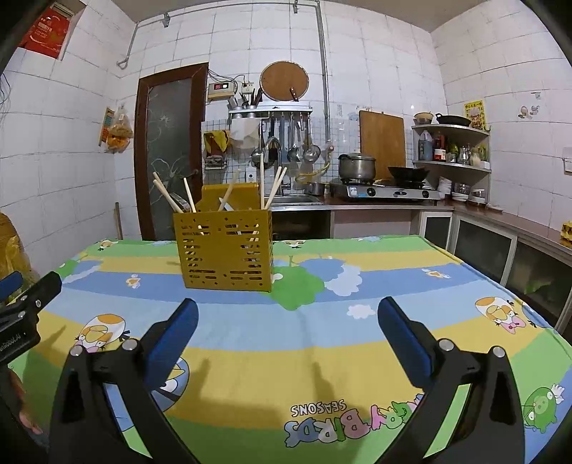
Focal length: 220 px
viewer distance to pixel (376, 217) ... 1.19 metres
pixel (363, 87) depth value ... 1.45 metres
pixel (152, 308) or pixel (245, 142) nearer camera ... pixel (152, 308)
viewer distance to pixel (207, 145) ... 1.36 metres
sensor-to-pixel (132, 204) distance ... 1.53 metres
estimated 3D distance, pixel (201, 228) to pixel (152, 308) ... 0.15 metres
